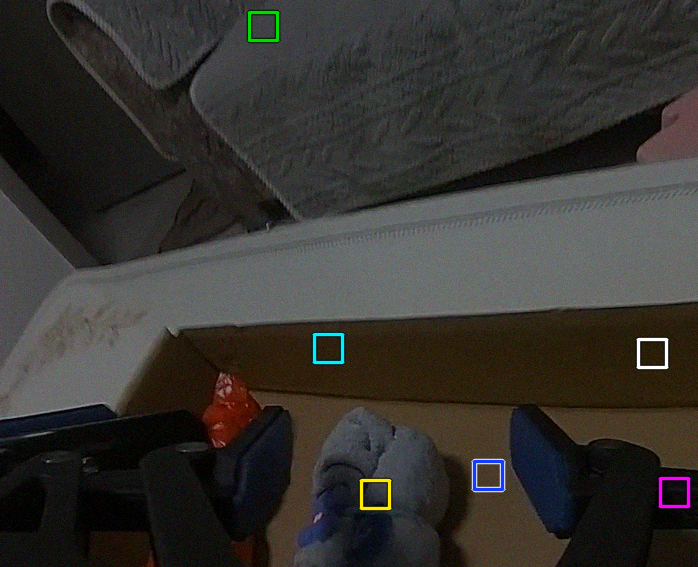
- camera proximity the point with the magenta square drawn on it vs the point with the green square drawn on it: The point with the magenta square drawn on it
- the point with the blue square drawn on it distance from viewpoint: 18.6 centimetres
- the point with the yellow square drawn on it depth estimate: 16.5 centimetres
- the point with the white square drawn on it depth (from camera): 15.1 centimetres
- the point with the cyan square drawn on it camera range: 21.7 centimetres
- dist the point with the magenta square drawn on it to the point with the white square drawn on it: 7.7 centimetres
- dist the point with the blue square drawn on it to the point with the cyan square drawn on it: 7.1 centimetres
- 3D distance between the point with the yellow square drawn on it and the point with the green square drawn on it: 116.8 centimetres
